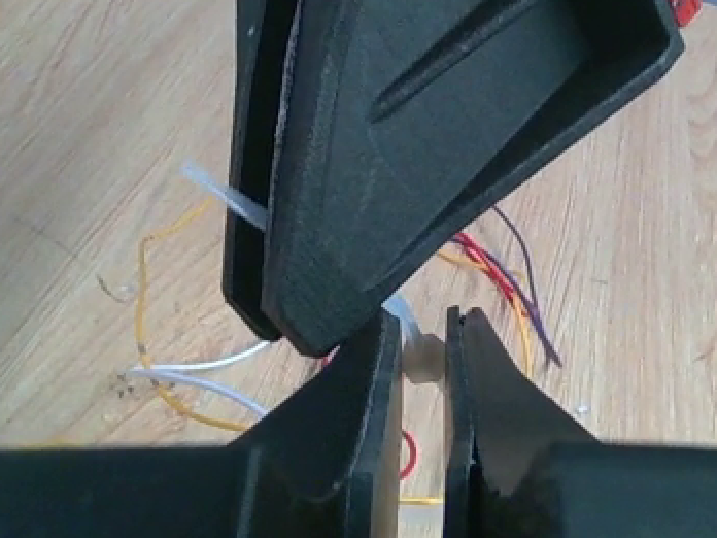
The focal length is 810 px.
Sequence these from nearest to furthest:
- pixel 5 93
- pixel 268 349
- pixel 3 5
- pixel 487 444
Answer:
pixel 487 444 → pixel 268 349 → pixel 5 93 → pixel 3 5

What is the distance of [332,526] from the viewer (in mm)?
46

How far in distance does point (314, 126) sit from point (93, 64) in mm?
312

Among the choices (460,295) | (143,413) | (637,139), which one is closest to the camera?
(143,413)

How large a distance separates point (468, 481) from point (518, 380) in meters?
0.033

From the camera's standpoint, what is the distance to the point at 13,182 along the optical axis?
33.6 cm

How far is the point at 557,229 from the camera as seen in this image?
384 mm

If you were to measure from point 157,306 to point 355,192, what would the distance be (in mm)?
206

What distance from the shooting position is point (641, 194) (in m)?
0.414

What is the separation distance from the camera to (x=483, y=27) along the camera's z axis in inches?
4.83

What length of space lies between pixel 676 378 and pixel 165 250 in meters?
0.220

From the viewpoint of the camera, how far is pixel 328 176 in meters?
0.118

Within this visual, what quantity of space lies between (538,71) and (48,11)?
34.8 centimetres

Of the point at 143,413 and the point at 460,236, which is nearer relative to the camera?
the point at 143,413

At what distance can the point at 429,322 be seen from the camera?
33.2 cm

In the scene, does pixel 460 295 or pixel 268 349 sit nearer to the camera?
pixel 268 349

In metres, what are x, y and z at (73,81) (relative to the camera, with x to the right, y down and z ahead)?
(-0.132, -0.087, 0.382)

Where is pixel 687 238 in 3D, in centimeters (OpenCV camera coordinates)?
(16.8, -1.6, 39.9)

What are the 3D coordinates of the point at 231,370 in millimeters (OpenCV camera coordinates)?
(-45, 36, 299)

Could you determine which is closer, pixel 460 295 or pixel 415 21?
pixel 415 21

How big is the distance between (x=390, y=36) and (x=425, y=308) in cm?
22.5

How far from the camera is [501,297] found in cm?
34.8

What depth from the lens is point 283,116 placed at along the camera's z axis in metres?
0.124
